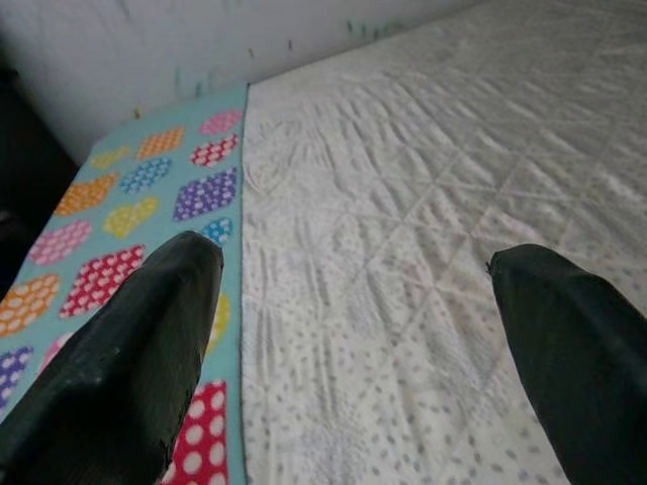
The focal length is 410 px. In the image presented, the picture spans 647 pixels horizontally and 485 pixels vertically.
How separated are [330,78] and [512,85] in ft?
1.651

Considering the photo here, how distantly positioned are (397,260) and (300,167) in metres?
0.344

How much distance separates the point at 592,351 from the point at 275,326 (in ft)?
1.574

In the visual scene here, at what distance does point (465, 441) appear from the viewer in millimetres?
363

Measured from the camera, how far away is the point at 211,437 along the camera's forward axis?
43.7 cm

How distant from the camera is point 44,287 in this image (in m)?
0.763

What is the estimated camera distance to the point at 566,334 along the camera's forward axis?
0.242 feet

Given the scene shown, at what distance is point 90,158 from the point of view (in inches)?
46.02

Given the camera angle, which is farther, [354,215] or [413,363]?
[354,215]

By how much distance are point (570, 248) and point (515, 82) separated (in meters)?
0.476

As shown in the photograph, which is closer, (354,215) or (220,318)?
(220,318)

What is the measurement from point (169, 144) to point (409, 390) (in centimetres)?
93.2

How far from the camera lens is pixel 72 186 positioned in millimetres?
1056

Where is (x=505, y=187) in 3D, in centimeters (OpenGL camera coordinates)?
(26.1, 7.4, -58.9)

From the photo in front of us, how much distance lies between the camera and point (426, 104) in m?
0.851

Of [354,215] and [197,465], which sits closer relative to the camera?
[197,465]

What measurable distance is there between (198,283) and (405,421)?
364mm

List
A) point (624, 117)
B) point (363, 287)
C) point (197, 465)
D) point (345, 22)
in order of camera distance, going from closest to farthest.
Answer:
point (197, 465)
point (363, 287)
point (624, 117)
point (345, 22)

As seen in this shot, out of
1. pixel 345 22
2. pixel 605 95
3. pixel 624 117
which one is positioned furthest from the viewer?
pixel 345 22

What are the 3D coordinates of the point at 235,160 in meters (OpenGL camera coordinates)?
(-0.197, 0.176, -0.920)

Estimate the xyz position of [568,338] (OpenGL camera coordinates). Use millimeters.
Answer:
(43, -18, -73)

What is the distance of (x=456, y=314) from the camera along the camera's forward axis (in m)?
0.459

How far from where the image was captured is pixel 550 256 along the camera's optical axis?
9.0 cm
